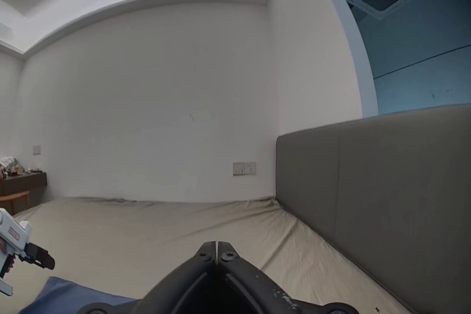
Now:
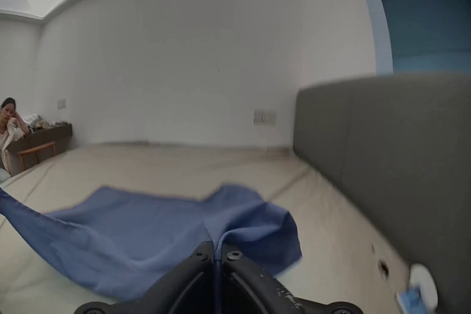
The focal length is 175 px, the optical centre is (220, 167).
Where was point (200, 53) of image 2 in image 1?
[175, 104]
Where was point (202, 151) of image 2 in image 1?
[180, 210]
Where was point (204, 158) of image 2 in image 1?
[183, 220]
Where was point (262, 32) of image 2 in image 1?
[238, 78]
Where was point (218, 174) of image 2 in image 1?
[199, 242]
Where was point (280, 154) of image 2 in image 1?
[264, 206]
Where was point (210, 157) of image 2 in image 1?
[190, 218]
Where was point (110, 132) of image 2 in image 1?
[84, 185]
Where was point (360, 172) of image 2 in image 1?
[354, 227]
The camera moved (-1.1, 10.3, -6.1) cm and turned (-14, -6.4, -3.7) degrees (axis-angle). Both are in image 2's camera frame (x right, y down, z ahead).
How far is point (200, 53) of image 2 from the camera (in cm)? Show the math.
Match in image 1: (175, 104)
Lens distortion: too large to triangulate
Depth by eye: about 120.3 cm
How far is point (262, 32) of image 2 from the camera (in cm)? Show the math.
Match in image 1: (238, 78)
Lens distortion: too large to triangulate
Depth by eye: about 110.5 cm
